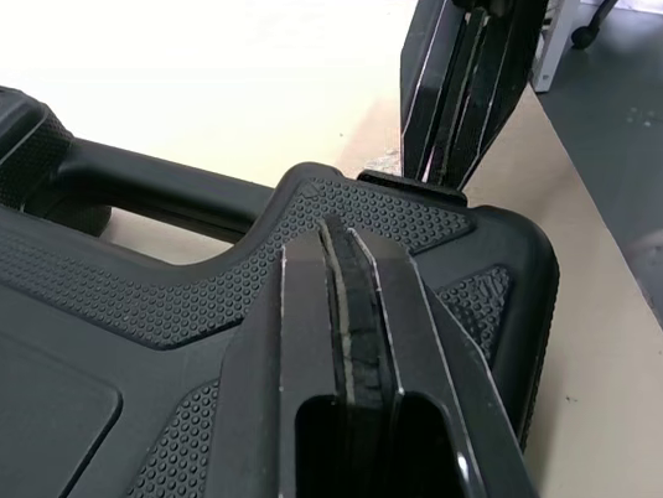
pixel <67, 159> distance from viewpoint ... 142mm
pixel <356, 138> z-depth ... 177mm
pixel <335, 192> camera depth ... 122mm
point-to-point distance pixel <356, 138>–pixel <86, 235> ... 99mm
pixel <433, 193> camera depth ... 109mm
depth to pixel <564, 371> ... 131mm
